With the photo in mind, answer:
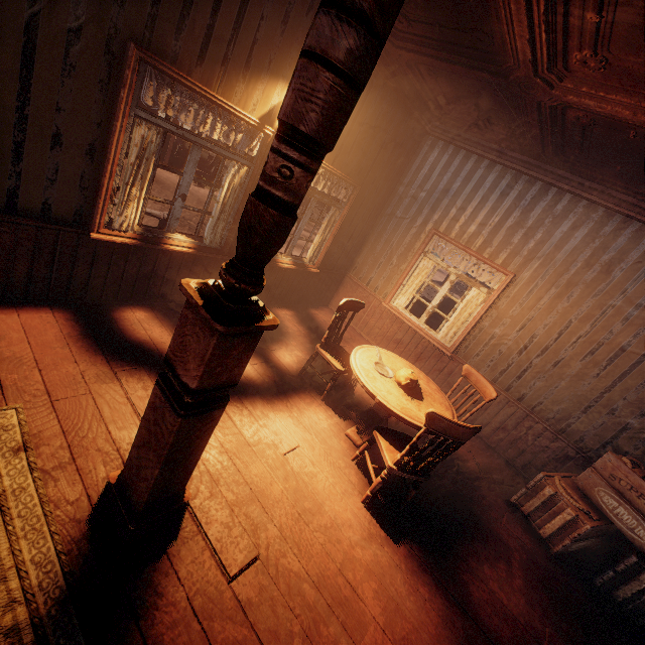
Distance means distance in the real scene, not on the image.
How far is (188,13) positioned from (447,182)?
4432mm

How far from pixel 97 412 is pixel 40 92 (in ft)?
7.96

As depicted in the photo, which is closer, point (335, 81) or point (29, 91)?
point (335, 81)

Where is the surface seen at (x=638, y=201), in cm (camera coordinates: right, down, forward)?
(408, -157, 416)

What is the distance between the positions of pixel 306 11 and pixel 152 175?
2269mm

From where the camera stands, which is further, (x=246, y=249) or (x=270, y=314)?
(x=270, y=314)

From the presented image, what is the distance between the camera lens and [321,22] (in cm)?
104

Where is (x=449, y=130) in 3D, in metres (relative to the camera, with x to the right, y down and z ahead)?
(2.17, -3.27, 5.49)

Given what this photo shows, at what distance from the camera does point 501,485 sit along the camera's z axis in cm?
450

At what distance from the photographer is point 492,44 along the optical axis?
2.87m

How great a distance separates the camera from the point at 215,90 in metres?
3.12

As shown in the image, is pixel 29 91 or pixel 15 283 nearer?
pixel 29 91

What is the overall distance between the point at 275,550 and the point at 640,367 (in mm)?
5061

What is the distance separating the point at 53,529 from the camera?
1823 millimetres

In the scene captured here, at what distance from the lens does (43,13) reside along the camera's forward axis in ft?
7.10

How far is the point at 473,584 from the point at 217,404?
9.72ft

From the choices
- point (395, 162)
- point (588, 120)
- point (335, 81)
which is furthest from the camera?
point (395, 162)

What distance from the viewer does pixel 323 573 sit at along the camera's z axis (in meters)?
2.35

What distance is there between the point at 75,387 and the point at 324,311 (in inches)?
184

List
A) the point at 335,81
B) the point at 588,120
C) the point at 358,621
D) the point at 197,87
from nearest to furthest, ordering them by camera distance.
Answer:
the point at 335,81 → the point at 358,621 → the point at 197,87 → the point at 588,120

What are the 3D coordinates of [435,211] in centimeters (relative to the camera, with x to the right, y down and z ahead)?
(203, -199, 576)

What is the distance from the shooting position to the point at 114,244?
10.9 feet

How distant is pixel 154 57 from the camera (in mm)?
2613
